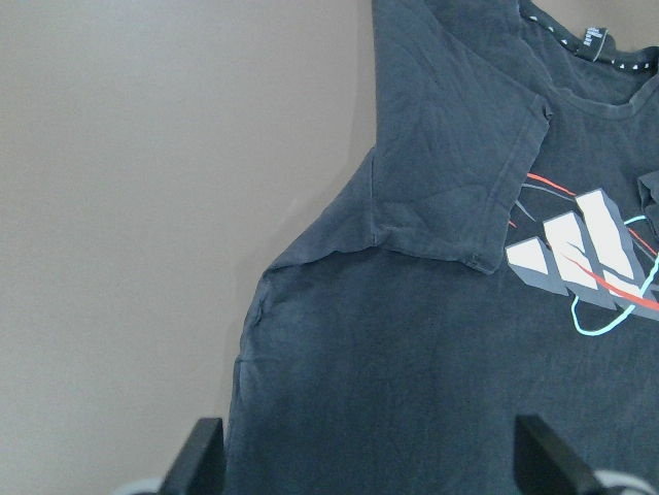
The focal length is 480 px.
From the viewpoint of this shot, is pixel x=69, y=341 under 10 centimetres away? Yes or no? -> No
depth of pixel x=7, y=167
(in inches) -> 11.2 inches
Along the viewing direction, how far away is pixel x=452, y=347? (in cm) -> 34.0 centimetres
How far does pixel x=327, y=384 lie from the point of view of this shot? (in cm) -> 30.0 centimetres
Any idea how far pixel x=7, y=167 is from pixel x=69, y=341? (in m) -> 0.113 metres
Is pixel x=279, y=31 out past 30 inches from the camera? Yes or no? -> No
